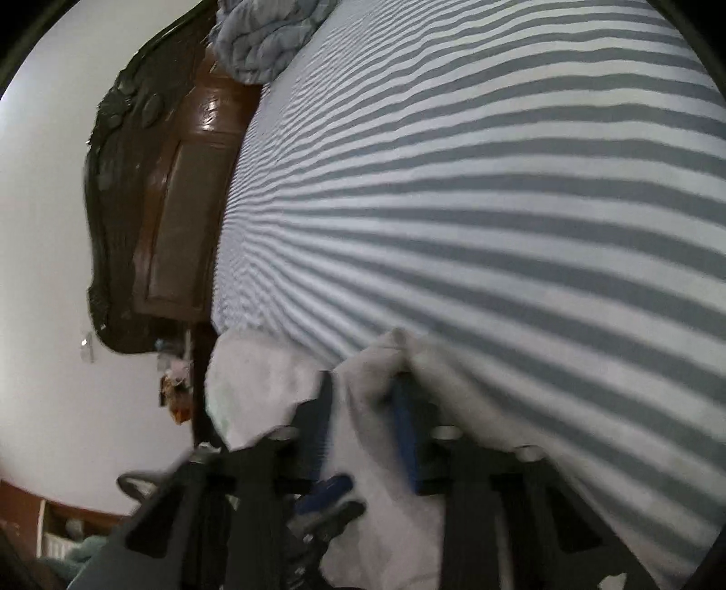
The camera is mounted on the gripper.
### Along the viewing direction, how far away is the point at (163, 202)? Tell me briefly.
About 0.88 metres from the camera.

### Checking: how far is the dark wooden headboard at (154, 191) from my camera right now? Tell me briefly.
0.85 metres.

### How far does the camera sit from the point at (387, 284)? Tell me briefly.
It's roughly 0.13 metres from the lens.

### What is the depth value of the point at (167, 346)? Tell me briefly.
The camera is 1.02 metres from the point at (167, 346).

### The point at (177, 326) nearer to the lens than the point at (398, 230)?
No

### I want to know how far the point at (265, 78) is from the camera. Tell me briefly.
Approximately 0.70 metres.

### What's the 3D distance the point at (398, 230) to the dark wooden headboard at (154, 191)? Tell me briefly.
Just about 1.23 metres.

